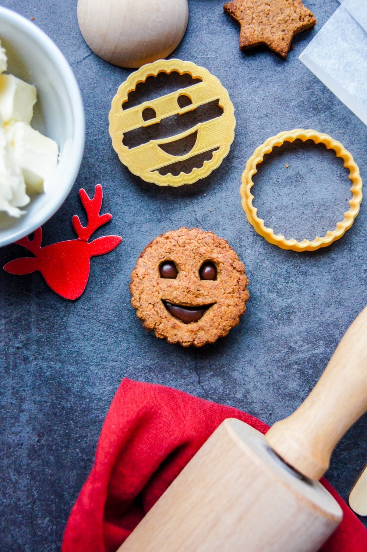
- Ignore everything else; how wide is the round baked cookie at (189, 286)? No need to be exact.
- Approximately 6 cm.
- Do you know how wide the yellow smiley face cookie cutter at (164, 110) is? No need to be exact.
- Looks like 6 cm.
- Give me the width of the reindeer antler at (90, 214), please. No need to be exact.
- Looks like 2 cm.
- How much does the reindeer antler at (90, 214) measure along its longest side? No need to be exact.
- Best guess, 3 cm.
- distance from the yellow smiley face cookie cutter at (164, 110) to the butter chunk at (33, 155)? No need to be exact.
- My estimate is 9 cm.
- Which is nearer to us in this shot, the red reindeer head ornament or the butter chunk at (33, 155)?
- The butter chunk is the nearer one.
